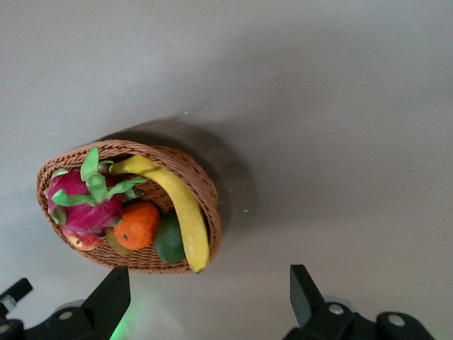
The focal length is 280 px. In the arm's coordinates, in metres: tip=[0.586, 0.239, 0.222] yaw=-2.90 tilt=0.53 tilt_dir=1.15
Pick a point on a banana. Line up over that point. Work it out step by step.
Banana: at (194, 233)
Going straight down, the gripper lands at: (277, 133)
Error right in the picture: about -0.088 m
Error up in the picture: about -0.123 m
Picture right, in the arm's axes = (cos(yaw), sin(yaw)) = (cos(-2.90), sin(-2.90)) = (-0.971, -0.239)
Picture up, in the arm's axes = (-sin(yaw), cos(yaw)) = (0.239, -0.971)
Move = error right * picture right + error up * picture up = -0.088 * (-0.971, -0.239) + (-0.123) * (0.239, -0.971) = (0.056, 0.140) m
Goal = tip + move = (0.586, 0.239) + (0.056, 0.140) = (0.642, 0.379) m
Distance to move = sqrt(0.056^2 + 0.140^2) = 0.151 m
Lined up before the move (within 0.02 m)? 0.151 >= 0.02, so no
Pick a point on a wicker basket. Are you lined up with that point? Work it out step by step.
Wicker basket: at (144, 261)
Going straight down, the gripper lands at: (277, 133)
Error right in the picture: about -0.210 m
Error up in the picture: about -0.251 m
Picture right, in the arm's axes = (cos(yaw), sin(yaw)) = (cos(-2.90), sin(-2.90)) = (-0.971, -0.239)
Picture up, in the arm's axes = (-sin(yaw), cos(yaw)) = (0.239, -0.971)
Move = error right * picture right + error up * picture up = -0.210 * (-0.971, -0.239) + (-0.251) * (0.239, -0.971) = (0.144, 0.294) m
Goal = tip + move = (0.586, 0.239) + (0.144, 0.294) = (0.730, 0.533) m
Distance to move = sqrt(0.144^2 + 0.294^2) = 0.327 m
Lined up (within 0.02 m)? 0.327 >= 0.02, so no
